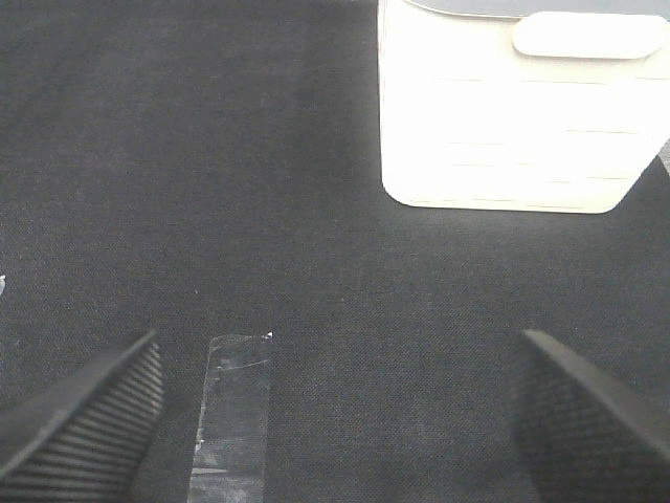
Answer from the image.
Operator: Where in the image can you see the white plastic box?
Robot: 504,115
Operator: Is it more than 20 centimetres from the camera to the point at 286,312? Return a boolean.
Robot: True
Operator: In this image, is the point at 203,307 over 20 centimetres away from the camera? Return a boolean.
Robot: True
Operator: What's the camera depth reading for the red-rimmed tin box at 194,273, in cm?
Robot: Not visible.
